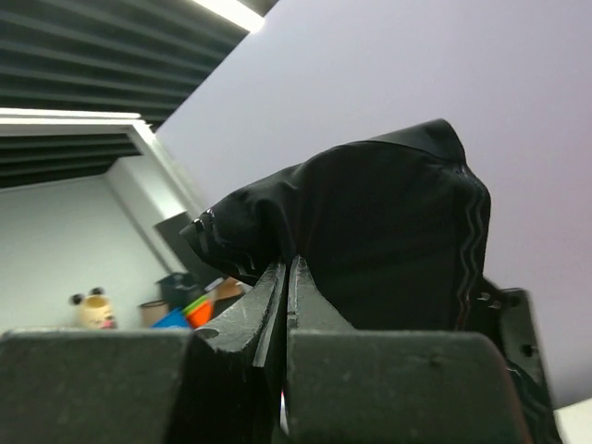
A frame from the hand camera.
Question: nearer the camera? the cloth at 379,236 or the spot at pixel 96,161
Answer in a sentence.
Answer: Looking at the cloth at 379,236 and the spot at pixel 96,161, the camera sits closer to the cloth at 379,236.

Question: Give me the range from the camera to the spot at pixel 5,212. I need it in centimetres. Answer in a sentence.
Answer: From where the picture was taken, the spot at pixel 5,212 is about 305.7cm away.

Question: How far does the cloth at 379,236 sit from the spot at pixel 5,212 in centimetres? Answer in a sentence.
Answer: The spot at pixel 5,212 and the cloth at 379,236 are 386.0cm apart.

